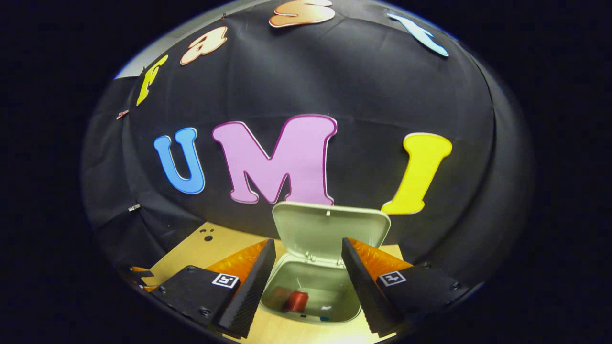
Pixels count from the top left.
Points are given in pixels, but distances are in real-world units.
[request] Distance between pixel (333, 236) and pixel (283, 198) please
Answer in a sentence.
[reply] The direct distance between pixel (333, 236) and pixel (283, 198) works out to 26.3 cm.
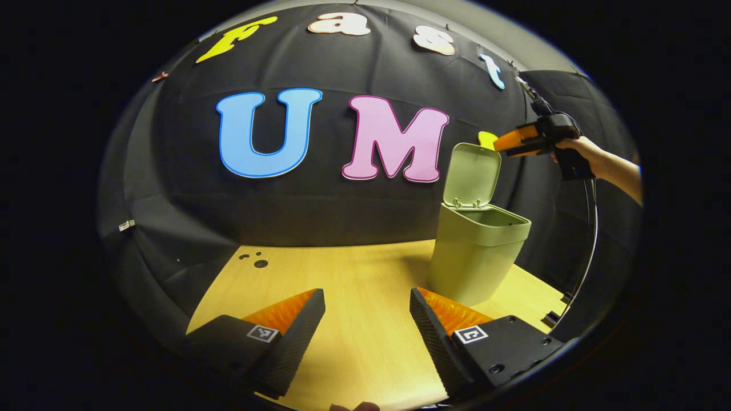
[request] Distance between pixel (397, 238) and pixel (410, 245) please
Answer in a sentence.
[reply] The direct distance between pixel (397, 238) and pixel (410, 245) works out to 8.2 cm.
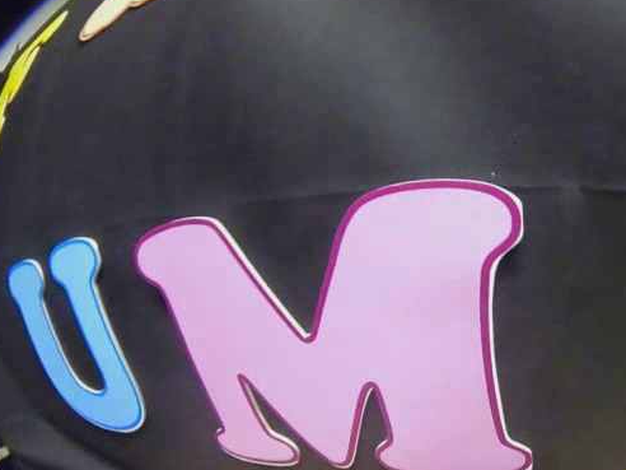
[request] Distance between pixel (420, 210) and pixel (444, 376) please
Answer in a sentence.
[reply] The direct distance between pixel (420, 210) and pixel (444, 376) works out to 14.4 cm.
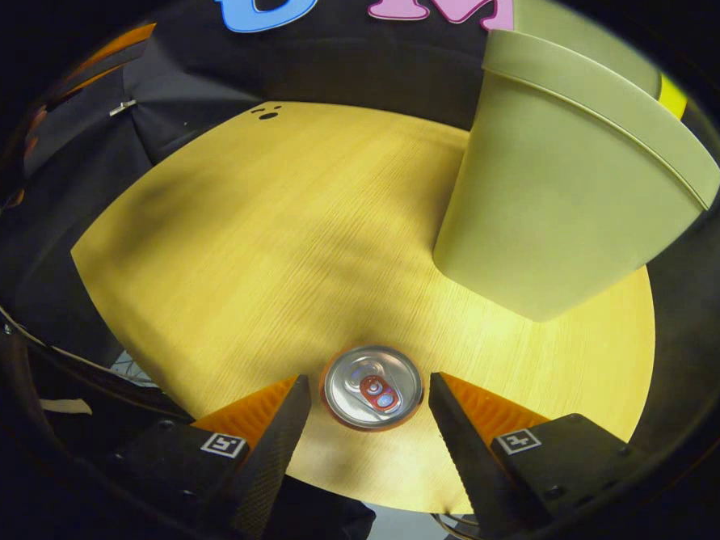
[request] Distance between pixel (473, 162) and pixel (301, 285) please
Answer in a sentence.
[reply] The direct distance between pixel (473, 162) and pixel (301, 285) works out to 20.9 cm.
